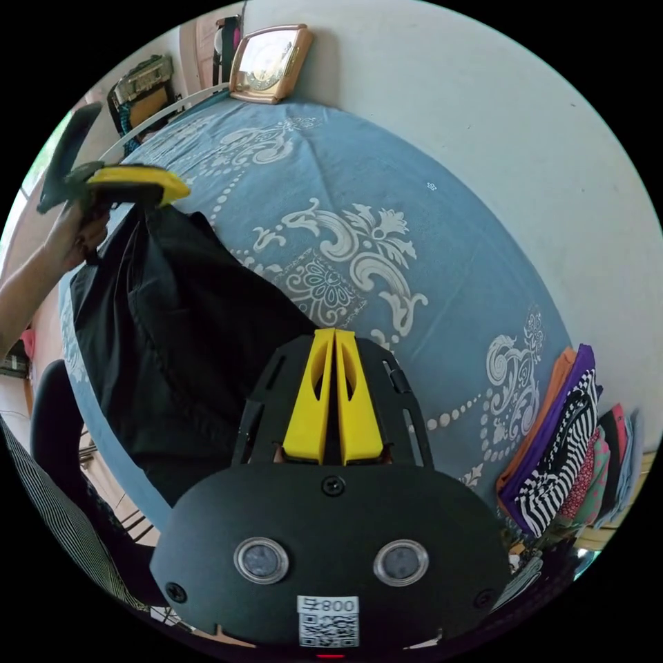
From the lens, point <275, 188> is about 39cm away.
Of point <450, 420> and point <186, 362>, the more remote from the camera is point <450, 420>.
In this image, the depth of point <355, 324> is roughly 36cm.
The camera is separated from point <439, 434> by 35cm.
